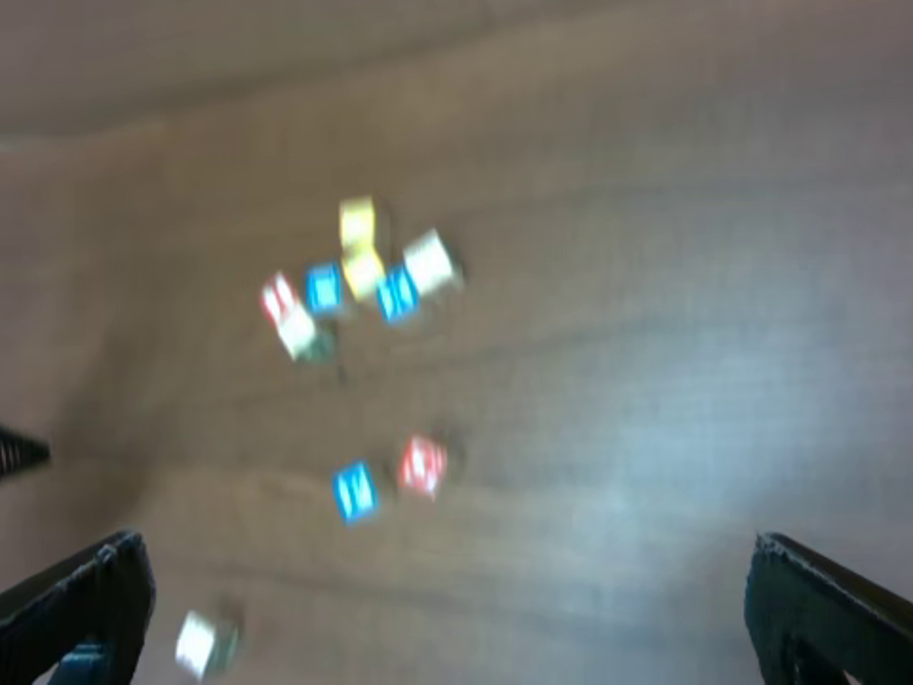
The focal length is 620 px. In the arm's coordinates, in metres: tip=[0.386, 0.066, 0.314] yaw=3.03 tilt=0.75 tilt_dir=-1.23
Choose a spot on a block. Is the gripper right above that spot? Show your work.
Block: pixel (398, 292)
Going straight down, the gripper lands at: (641, 506)
Offset right in the image ≈ -0.160 m
Offset up in the image ≈ 0.150 m
Image right, in the arm's axes = (cos(yaw), sin(yaw)) = (cos(3.03), sin(3.03)) = (-0.994, 0.111)
Image up, in the arm's axes = (-sin(yaw), cos(yaw)) = (-0.111, -0.994)
Move = offset right · image right + offset up · image up = -0.160 · (-0.994, 0.111) + 0.150 · (-0.111, -0.994) = (0.142, -0.167) m
New position = tip + move = (0.386, 0.066) + (0.142, -0.167) = (0.528, -0.101) m
Length of the move = √(0.142² + (-0.167)²) = 0.219 m
Lined up (within 0.02 m)? 0.219 ≥ 0.02, so no
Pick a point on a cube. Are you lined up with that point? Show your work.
Cube: pixel (356, 491)
Going straight down, the gripper lands at: (641, 506)
Offset right in the image ≈ -0.189 m
Offset up in the image ≈ 0.007 m
Image right, in the arm's axes = (cos(yaw), sin(yaw)) = (cos(3.03), sin(3.03)) = (-0.994, 0.111)
Image up, in the arm's axes = (-sin(yaw), cos(yaw)) = (-0.111, -0.994)
Move = offset right · image right + offset up · image up = -0.189 · (-0.994, 0.111) + 0.007 · (-0.111, -0.994) = (0.187, -0.028) m
New position = tip + move = (0.386, 0.066) + (0.187, -0.028) = (0.573, 0.038) m
Length of the move = √(0.187² + (-0.028)²) = 0.189 m
Lined up (within 0.02 m)? 0.189 ≥ 0.02, so no
